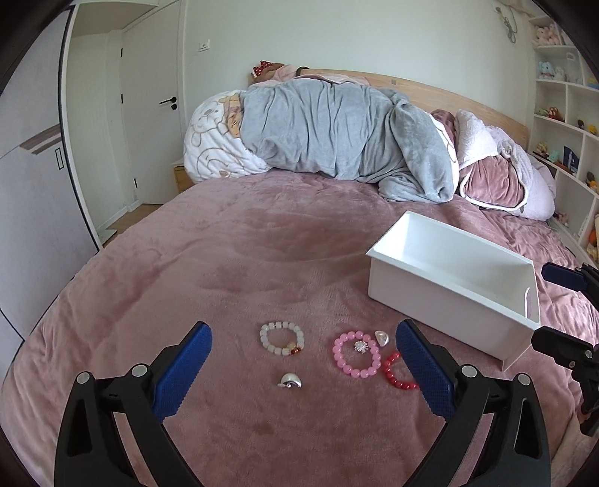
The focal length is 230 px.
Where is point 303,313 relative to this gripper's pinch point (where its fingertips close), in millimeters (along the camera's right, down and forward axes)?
(4, 52, 231)

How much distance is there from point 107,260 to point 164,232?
16.4 cm

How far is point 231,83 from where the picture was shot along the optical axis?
1.193m

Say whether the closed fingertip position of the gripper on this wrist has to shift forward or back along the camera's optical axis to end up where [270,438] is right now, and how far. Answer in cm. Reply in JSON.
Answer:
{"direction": "forward", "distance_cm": 7.0}

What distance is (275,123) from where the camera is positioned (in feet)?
2.436

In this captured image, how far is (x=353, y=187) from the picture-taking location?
0.810m

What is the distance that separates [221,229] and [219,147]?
42.8 centimetres

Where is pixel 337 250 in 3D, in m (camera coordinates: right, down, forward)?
(0.080, -0.019, 0.506)

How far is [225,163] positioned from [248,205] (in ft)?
0.946

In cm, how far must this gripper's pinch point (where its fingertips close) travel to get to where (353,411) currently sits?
18.9

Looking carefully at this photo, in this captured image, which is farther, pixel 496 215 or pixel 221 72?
pixel 221 72

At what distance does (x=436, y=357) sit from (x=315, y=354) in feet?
0.812

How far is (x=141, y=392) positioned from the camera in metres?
0.051

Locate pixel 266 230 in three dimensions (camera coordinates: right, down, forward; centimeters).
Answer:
(-8.5, -6.8, 55.6)

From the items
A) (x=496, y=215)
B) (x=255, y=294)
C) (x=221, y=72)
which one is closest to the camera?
(x=255, y=294)

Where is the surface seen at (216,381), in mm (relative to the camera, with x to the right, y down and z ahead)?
(-110, 159, 252)

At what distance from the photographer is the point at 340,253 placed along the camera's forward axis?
0.497 m

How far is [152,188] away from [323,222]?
6.867 ft

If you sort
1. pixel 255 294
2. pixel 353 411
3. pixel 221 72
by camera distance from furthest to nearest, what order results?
pixel 221 72 → pixel 255 294 → pixel 353 411

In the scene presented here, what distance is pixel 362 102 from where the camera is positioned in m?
0.725

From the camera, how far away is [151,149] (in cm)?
161.4

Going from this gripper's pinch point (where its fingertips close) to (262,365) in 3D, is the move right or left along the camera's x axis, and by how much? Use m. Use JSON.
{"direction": "left", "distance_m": 0.051}

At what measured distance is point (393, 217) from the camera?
0.615m

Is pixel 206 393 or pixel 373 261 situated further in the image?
pixel 373 261

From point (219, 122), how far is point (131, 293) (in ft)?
2.302

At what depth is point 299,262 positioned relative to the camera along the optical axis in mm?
468

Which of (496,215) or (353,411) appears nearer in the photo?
(353,411)
